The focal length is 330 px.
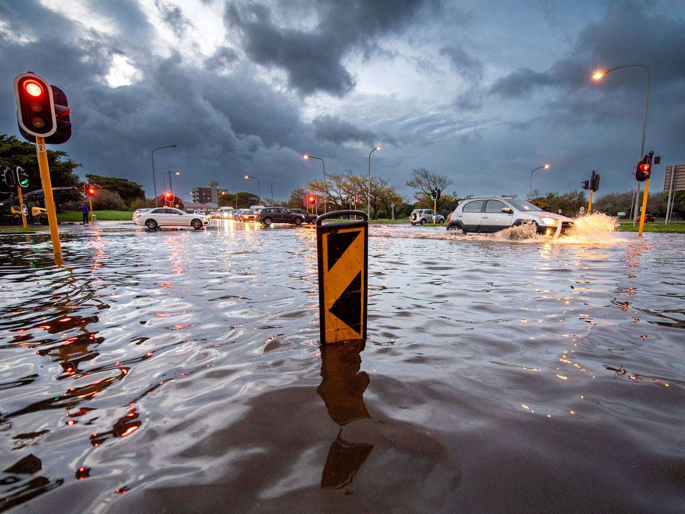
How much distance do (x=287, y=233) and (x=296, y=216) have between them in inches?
504

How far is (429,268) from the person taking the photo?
584 cm

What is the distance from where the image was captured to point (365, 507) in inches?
42.0

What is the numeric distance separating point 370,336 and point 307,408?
1069 mm

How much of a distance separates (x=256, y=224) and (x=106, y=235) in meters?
16.0

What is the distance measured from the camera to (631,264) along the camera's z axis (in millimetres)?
5942

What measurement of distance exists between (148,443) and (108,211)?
60.9m

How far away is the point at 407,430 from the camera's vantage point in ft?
4.75

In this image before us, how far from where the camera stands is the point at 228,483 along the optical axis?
1.18 meters

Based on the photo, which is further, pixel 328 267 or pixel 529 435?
pixel 328 267

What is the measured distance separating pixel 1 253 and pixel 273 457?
1034 centimetres

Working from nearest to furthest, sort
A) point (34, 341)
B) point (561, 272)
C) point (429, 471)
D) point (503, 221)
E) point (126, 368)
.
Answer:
point (429, 471) → point (126, 368) → point (34, 341) → point (561, 272) → point (503, 221)

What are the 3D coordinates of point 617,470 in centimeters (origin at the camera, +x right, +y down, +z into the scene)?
(101, 78, 119)

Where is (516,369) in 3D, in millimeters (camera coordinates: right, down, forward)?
(1067, 684, 1997)

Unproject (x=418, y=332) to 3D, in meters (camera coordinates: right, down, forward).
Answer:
(0.62, 0.61, 2.65)

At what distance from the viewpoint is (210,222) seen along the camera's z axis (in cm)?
3716

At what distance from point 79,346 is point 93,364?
0.43 metres

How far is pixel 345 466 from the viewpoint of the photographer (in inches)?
48.7

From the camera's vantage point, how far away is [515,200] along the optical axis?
12.5m

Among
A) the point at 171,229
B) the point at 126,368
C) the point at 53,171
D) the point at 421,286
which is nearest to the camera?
the point at 126,368

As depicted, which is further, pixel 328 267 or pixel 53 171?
pixel 53 171

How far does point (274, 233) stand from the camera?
55.4ft

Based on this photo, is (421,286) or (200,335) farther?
(421,286)
